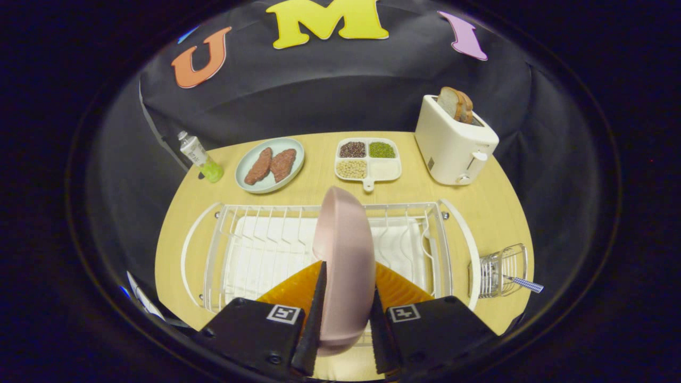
Pixel x=225, y=181 is at a depth of 17.4 in.
The white dish rack at x=284, y=244 lies at roughly 12.0 in from the camera.
Of pixel x=263, y=249 and pixel x=275, y=198, the one nearer the lens is pixel x=263, y=249.
Seen from the camera, pixel x=482, y=229 lies at a depth of 12.0 in.
